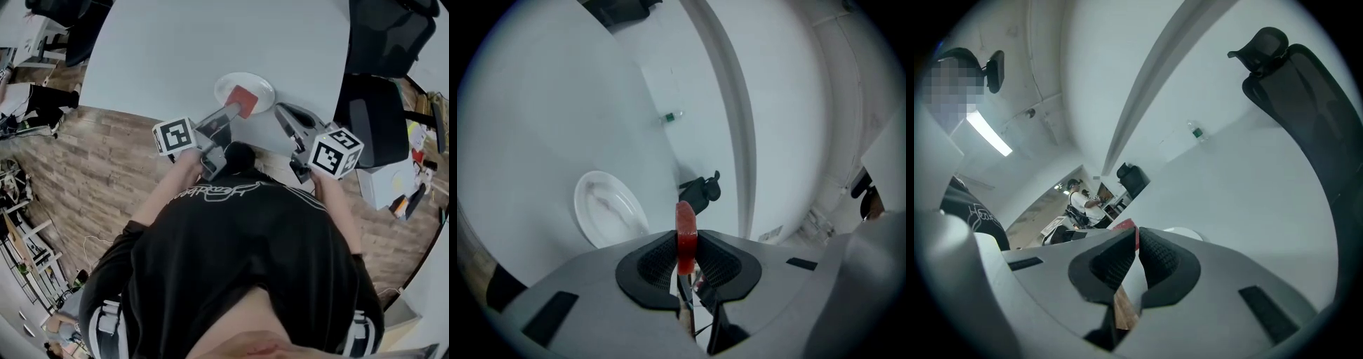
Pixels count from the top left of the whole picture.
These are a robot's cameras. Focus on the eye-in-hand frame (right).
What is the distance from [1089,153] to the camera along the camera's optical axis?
241.7 centimetres

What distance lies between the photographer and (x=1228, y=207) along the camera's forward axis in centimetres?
18.5

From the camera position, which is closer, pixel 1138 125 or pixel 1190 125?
pixel 1190 125

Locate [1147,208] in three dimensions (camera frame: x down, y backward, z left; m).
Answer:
(0.161, -0.536, -0.042)

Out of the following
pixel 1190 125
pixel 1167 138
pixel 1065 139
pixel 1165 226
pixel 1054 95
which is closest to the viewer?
pixel 1165 226

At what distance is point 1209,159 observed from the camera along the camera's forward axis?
43.8 cm

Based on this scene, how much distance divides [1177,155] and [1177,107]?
0.465 metres

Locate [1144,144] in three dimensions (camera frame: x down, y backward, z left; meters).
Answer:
(-0.406, -1.257, -0.072)

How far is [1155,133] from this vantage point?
41.60 inches

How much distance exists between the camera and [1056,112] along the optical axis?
5.618 feet

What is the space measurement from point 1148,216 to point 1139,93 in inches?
40.35

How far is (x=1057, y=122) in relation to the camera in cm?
196.7

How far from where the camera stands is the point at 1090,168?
9.613ft

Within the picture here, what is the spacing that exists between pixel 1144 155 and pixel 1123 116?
57.3 cm

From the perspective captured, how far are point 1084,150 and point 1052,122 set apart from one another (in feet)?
3.363

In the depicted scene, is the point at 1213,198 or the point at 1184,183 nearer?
the point at 1213,198

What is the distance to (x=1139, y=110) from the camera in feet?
3.238

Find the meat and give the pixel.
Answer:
(1125,226)
